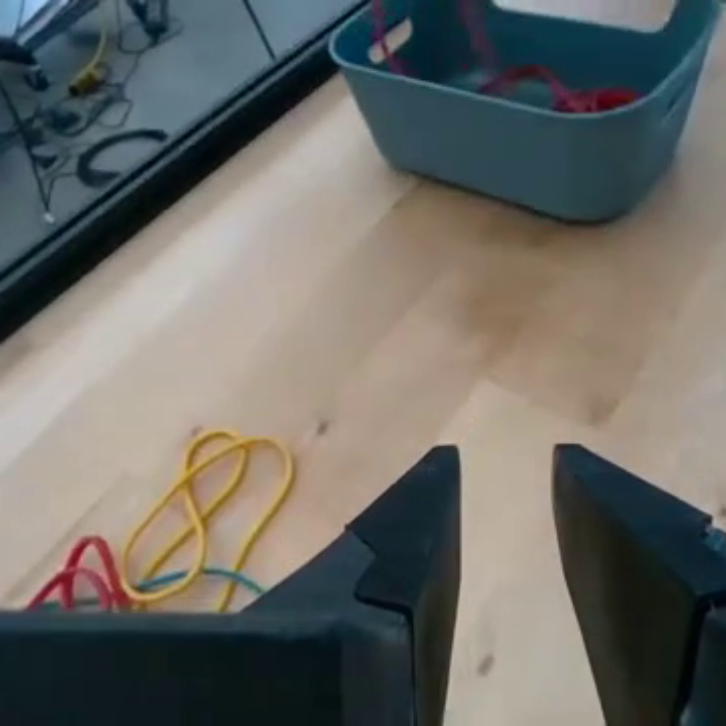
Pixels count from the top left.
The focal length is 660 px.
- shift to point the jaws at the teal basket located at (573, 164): 0.039 m right, 0.044 m up
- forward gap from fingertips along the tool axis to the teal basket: 0.164 m
